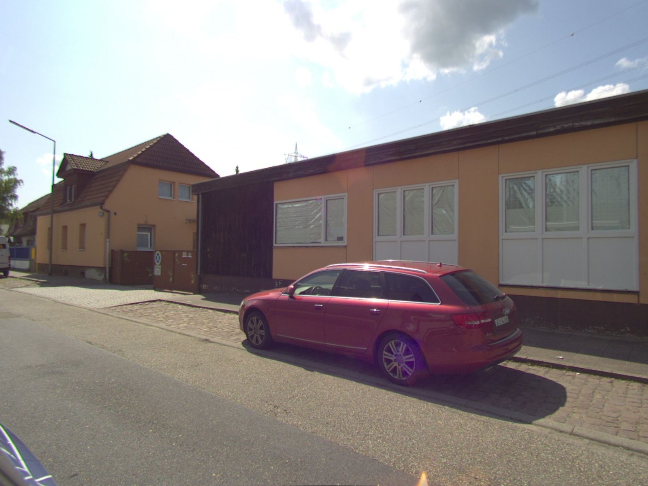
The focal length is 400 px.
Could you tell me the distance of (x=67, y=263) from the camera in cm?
2475

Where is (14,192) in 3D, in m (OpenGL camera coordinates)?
(-34.62, 5.50, -45.92)

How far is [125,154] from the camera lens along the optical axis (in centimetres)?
2304

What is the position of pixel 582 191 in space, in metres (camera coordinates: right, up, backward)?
(4.62, 0.89, -7.13)

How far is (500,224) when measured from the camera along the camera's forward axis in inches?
317

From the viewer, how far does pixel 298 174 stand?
39.1 feet

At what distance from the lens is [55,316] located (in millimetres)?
9116

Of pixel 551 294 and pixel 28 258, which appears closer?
pixel 551 294

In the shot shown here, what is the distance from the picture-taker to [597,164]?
7.05 m

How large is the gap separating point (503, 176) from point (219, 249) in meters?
9.82

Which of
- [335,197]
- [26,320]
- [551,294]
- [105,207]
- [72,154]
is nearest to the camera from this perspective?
[551,294]

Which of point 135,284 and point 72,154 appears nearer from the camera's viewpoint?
point 135,284

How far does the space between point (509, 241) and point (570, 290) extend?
4.59 ft

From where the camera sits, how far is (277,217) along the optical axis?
1248cm

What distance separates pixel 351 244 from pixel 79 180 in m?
21.0

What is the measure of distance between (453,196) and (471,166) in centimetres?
72

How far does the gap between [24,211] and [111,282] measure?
41670mm

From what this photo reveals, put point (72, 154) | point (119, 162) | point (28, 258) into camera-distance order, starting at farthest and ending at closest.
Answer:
1. point (28, 258)
2. point (72, 154)
3. point (119, 162)

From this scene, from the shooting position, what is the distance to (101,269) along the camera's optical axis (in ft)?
69.4

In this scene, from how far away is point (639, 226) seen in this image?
21.6ft

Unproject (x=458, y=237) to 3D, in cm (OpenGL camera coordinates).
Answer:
(290, 11, -865)

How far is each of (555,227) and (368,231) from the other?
4.20 m

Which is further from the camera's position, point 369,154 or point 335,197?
point 335,197
